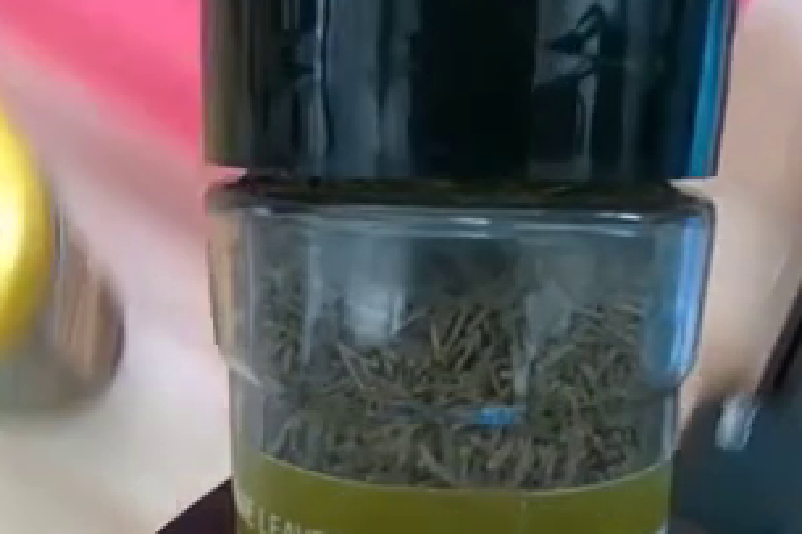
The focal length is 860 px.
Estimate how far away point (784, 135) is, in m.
0.27
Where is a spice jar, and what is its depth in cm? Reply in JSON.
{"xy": [469, 30], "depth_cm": 5.8}
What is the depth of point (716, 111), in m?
0.07
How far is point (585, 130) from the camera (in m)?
0.06
